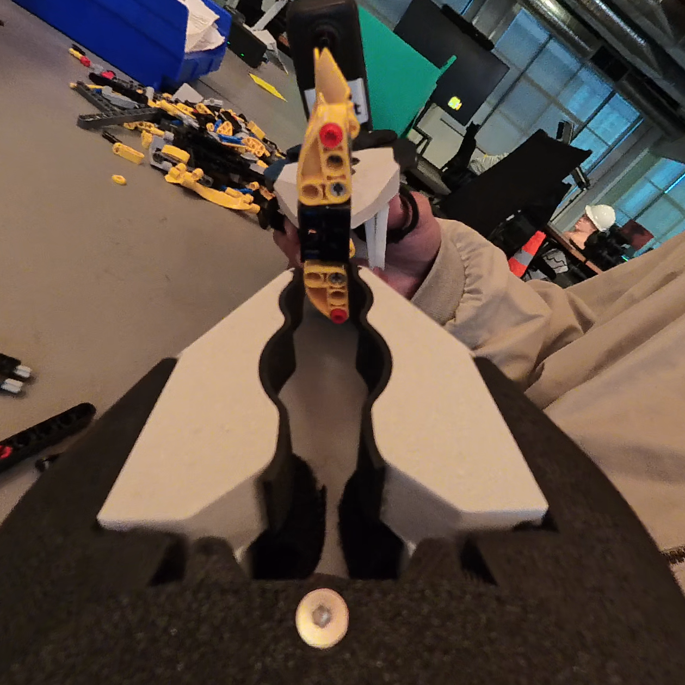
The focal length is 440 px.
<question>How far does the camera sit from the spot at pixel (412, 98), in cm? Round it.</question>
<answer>135</answer>
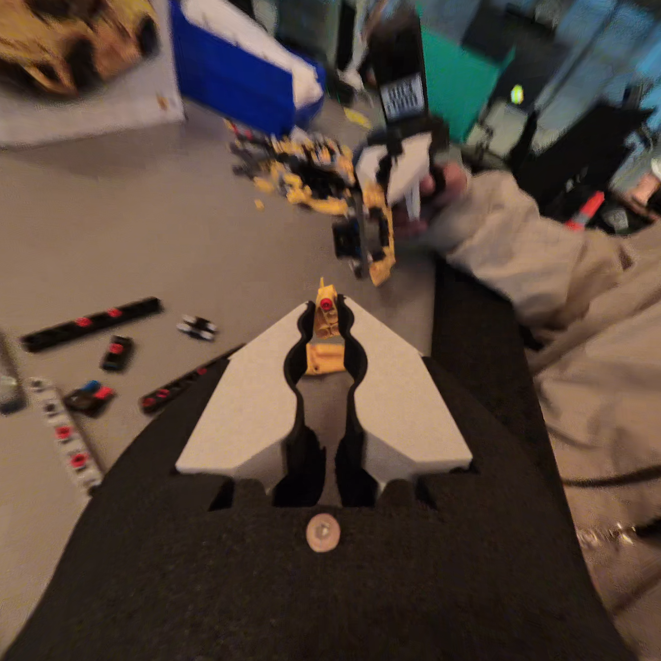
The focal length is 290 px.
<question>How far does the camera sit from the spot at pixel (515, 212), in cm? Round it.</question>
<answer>35</answer>
